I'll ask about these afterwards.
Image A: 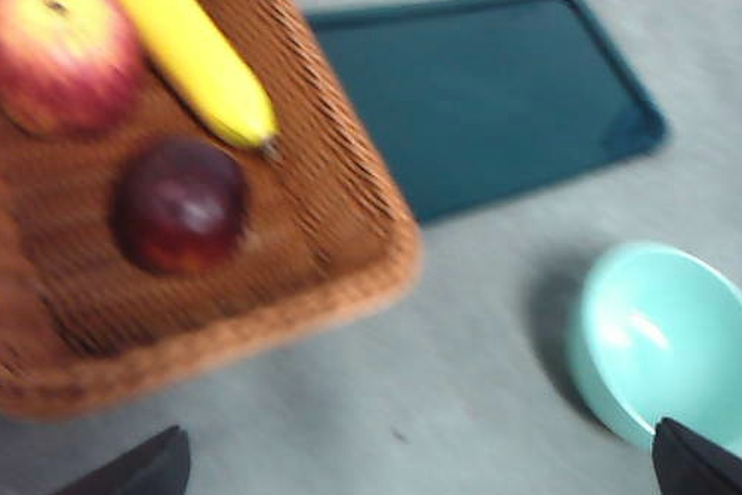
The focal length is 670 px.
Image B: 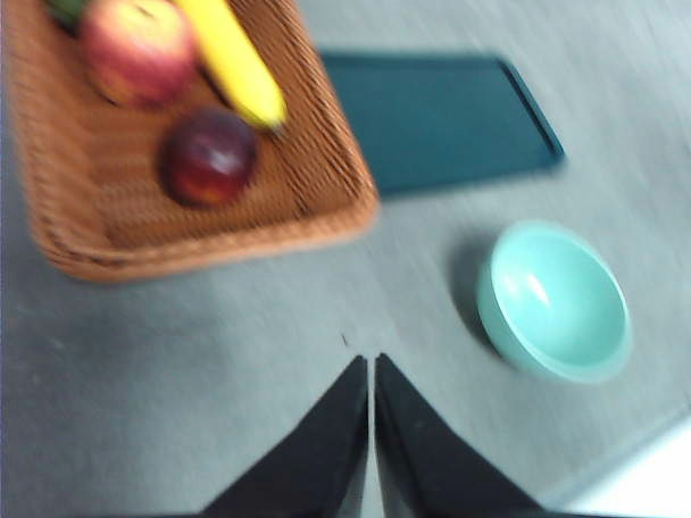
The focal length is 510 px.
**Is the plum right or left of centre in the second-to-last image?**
left

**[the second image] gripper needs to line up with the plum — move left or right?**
left

